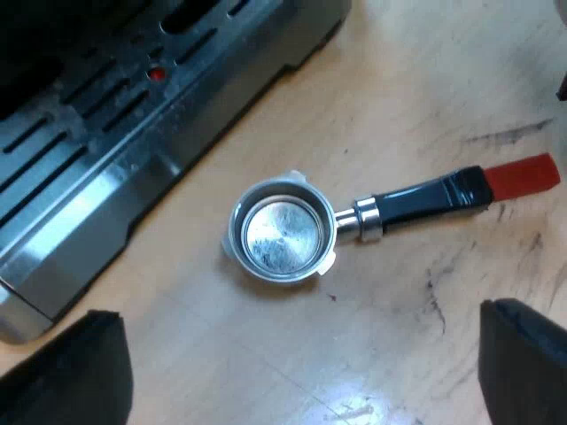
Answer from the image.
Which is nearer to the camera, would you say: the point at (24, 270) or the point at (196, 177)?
the point at (24, 270)
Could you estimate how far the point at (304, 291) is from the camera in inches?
12.7 inches
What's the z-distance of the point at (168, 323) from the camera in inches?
12.3 inches
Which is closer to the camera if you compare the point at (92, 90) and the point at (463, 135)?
the point at (92, 90)
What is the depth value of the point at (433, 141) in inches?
14.7 inches
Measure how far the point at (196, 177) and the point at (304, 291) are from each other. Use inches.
4.1 inches
